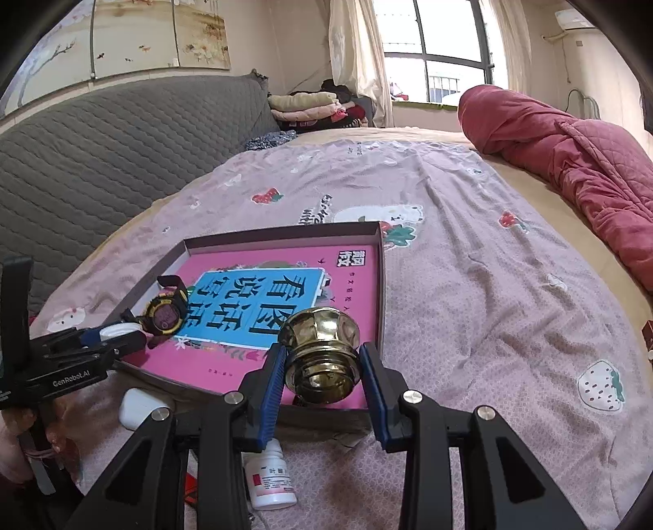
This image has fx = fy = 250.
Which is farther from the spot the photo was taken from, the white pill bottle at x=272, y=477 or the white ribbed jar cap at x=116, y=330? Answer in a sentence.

Between the white ribbed jar cap at x=116, y=330 and the white pill bottle at x=272, y=477, the one that lies farther from the camera is the white ribbed jar cap.

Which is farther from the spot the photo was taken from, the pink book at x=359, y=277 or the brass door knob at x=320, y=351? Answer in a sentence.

Between the brass door knob at x=320, y=351 and the pink book at x=359, y=277, the one that lies farther from the camera is the pink book.

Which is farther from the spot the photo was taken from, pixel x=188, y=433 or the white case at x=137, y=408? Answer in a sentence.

Between the white case at x=137, y=408 and pixel x=188, y=433, the one that lies farther from the camera is the white case at x=137, y=408.

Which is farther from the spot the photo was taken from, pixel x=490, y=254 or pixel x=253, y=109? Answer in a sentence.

Between pixel x=253, y=109 and pixel x=490, y=254, the one that lies farther from the camera is pixel x=253, y=109.

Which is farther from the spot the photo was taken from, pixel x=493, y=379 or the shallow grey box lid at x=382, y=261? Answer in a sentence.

Between the shallow grey box lid at x=382, y=261 and pixel x=493, y=379, the one that lies farther from the camera is the shallow grey box lid at x=382, y=261.

